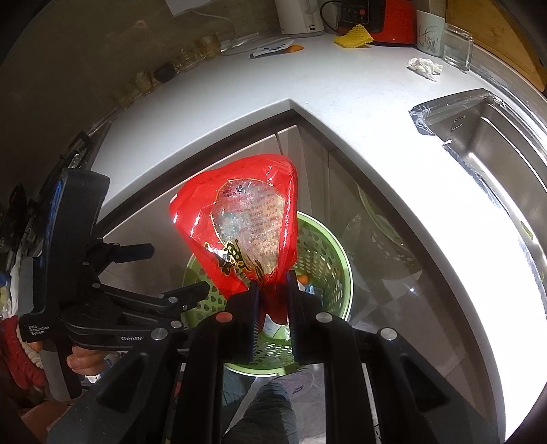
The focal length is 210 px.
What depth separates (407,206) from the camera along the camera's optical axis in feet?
0.458

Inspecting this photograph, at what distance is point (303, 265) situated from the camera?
49.2 cm

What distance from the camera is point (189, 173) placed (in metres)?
0.290

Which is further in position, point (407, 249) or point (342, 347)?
point (407, 249)

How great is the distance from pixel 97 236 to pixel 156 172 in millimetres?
173

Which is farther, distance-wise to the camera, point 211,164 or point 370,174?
point 211,164

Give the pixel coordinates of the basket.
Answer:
(325,253)

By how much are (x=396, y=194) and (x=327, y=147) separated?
0.131 meters

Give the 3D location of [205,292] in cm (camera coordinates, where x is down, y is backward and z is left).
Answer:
(5.9, -17.1, 5.8)

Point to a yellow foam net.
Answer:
(354, 38)

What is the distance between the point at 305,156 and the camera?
350 millimetres

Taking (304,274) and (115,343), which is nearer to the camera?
(115,343)

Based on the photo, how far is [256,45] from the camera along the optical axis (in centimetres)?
48.6

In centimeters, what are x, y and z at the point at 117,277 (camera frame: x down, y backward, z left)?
(11.6, -36.9, 34.9)

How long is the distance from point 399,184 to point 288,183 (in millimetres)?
100

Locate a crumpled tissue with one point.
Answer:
[424, 67]

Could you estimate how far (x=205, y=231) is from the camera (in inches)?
4.64

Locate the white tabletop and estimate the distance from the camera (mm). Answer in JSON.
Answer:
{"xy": [342, 96], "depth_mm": 227}

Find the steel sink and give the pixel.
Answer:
(496, 143)

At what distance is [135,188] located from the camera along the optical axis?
0.822ft

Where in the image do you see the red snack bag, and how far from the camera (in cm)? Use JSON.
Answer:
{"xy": [239, 225], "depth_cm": 11.7}

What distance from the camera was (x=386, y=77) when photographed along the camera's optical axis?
243 millimetres

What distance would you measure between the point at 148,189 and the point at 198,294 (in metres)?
0.200
